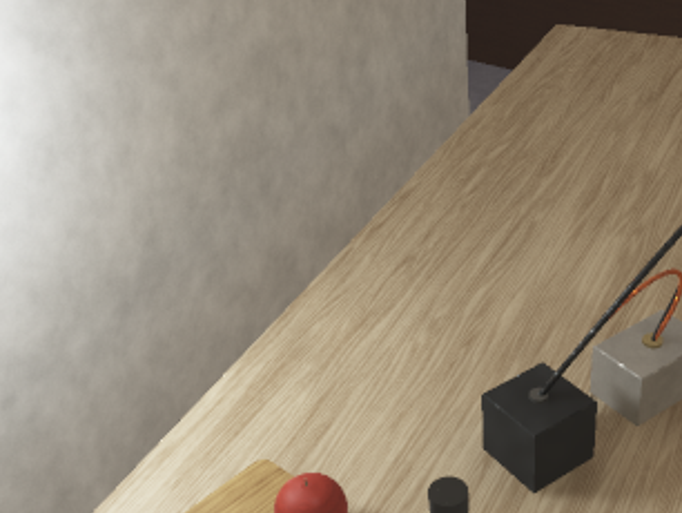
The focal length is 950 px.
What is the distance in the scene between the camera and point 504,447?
3.549 ft

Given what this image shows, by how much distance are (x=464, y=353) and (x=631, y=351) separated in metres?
0.247

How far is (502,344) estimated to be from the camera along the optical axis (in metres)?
1.302

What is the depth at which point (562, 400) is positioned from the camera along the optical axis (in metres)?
1.057

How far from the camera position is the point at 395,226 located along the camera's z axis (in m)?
1.601

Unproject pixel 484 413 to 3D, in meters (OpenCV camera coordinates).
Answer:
(0.168, 0.184, 1.095)

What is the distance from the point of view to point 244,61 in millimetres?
1663

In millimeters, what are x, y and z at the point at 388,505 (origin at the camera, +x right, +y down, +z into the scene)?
(54, 286, 1078)

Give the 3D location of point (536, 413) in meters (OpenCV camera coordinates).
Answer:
(0.219, 0.176, 1.044)

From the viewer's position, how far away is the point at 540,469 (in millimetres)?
1046

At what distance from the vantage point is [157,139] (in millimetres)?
1504

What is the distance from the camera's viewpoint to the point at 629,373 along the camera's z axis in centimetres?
110.8

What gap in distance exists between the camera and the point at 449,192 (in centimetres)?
167.8
